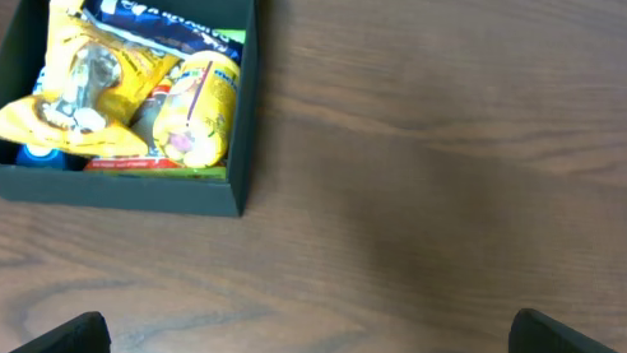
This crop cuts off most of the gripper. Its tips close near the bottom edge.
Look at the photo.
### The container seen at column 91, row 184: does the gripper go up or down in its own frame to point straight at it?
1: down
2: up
1: down

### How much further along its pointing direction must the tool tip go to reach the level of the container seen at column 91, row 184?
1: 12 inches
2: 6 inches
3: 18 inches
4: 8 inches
4: 8 inches

